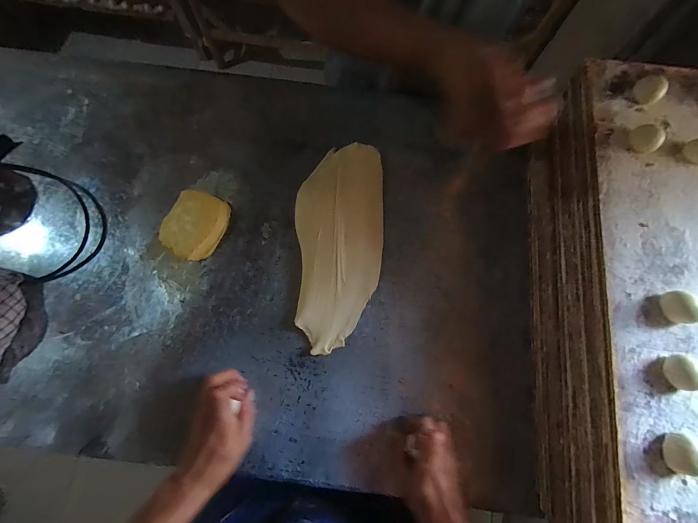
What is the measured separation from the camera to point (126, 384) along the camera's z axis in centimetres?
43.1

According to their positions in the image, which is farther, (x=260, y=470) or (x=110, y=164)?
(x=110, y=164)

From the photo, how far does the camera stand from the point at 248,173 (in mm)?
520

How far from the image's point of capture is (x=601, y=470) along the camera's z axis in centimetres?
32.5

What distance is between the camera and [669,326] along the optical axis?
34.2 cm

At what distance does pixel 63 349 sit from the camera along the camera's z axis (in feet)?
1.458

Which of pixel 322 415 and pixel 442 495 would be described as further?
pixel 322 415

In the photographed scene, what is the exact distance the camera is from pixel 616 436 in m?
0.315

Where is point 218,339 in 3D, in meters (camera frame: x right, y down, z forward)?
(-0.190, 0.113, 0.447)

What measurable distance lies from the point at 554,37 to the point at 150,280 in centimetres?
180.0

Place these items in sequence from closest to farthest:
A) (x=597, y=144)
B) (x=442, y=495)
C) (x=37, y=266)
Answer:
1. (x=442, y=495)
2. (x=597, y=144)
3. (x=37, y=266)

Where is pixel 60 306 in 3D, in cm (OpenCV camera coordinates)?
(-43.7, 6.8, 46.1)

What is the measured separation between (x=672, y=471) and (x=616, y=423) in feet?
0.188

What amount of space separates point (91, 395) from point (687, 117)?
887 mm

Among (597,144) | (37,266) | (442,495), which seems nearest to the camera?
(442,495)

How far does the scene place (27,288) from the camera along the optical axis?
457 mm

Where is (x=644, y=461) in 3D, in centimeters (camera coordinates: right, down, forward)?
(28.3, 19.2, 30.8)

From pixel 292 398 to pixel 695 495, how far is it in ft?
1.397

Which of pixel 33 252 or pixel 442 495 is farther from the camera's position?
pixel 33 252

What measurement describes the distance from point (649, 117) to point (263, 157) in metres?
0.548

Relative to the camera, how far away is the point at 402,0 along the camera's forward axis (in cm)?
42.5

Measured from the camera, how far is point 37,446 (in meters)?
0.409

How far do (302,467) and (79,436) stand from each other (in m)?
0.305
